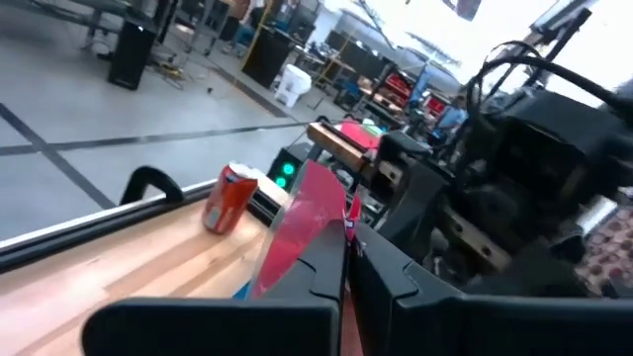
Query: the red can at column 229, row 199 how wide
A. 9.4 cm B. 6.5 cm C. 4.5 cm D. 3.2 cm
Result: B.
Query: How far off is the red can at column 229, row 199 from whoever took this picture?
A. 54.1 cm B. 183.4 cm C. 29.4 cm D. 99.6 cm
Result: A.
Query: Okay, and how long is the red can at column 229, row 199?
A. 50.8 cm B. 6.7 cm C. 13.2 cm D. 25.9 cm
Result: C.
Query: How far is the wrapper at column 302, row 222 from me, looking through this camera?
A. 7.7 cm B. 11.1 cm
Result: B.
